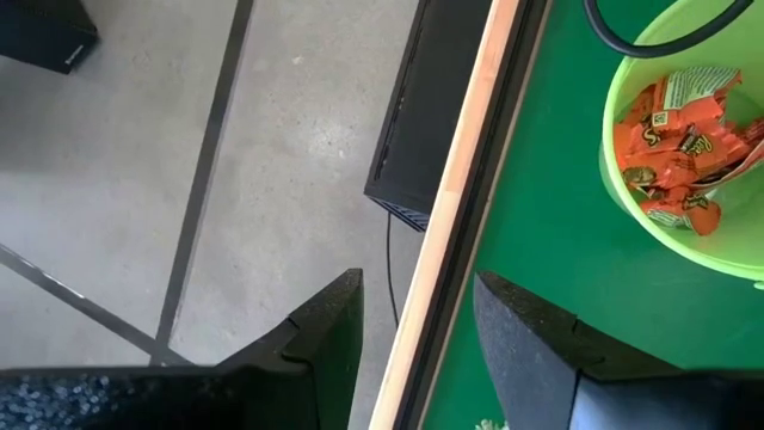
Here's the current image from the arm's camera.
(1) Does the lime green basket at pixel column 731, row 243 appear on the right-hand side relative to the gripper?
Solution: Yes
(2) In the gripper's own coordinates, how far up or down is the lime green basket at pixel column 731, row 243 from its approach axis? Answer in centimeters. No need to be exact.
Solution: down by 4
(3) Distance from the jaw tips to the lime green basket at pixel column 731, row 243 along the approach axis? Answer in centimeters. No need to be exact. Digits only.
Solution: 12
